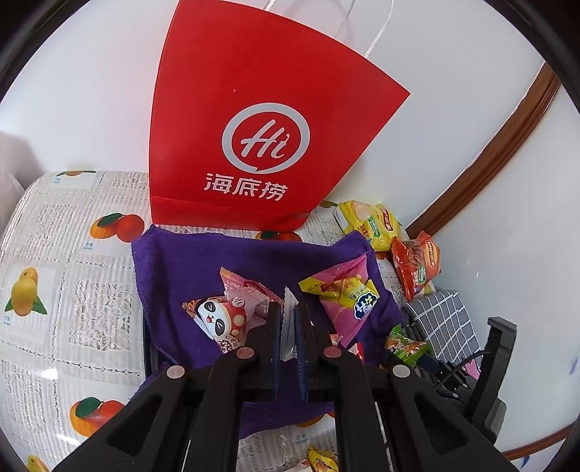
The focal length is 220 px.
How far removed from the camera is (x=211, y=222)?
0.943ft

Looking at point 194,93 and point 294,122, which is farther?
point 294,122

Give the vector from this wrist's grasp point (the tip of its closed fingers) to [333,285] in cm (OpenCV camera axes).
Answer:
(6.1, 0.6, 14.3)

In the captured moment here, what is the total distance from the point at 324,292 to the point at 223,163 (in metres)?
0.194

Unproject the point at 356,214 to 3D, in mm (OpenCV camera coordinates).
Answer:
(132, -72, 396)

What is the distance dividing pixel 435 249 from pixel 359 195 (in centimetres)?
22.9

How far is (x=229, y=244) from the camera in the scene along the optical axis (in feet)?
0.847

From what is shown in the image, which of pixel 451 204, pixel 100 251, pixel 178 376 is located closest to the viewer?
pixel 178 376

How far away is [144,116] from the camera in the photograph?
0.738 feet

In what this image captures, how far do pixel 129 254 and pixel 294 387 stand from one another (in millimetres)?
248

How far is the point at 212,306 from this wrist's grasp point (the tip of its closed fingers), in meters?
0.087

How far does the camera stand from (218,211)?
10.67 inches

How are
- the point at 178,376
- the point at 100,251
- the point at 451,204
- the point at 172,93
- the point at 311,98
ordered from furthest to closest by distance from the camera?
the point at 451,204
the point at 100,251
the point at 311,98
the point at 172,93
the point at 178,376

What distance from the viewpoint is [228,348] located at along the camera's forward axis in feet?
0.617

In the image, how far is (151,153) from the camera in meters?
0.175

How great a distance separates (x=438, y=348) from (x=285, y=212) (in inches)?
14.14

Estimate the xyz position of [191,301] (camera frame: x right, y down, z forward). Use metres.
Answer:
(-0.095, 0.049, 0.208)

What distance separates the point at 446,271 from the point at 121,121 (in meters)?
0.845

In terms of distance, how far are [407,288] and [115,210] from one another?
1.690 ft

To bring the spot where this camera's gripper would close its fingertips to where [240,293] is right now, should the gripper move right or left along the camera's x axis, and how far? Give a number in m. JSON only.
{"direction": "left", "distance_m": 0.040}

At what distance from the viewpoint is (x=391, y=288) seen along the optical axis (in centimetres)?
38.8

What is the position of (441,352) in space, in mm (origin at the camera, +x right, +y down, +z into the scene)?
(290, 185, 306)

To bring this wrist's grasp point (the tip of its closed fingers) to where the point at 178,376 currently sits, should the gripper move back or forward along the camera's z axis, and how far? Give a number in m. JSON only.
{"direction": "back", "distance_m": 0.069}

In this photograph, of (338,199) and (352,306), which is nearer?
(352,306)

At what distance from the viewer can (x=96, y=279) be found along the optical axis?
0.616ft

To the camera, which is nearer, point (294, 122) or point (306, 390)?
point (306, 390)

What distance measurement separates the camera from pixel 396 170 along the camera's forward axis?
425mm
